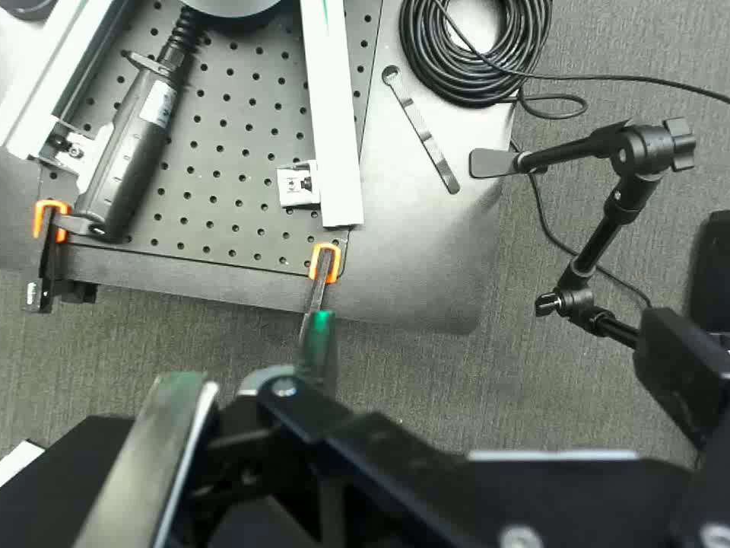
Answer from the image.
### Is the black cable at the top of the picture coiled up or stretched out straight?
Most of it is coiled up, with a loose end trailing off to the right.

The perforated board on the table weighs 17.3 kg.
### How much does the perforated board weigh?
17.3 kg

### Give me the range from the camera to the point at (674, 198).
54.1 inches

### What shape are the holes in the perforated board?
Small and round

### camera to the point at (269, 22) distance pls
21.8 inches

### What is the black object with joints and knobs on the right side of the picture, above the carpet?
A jointed mounting arm

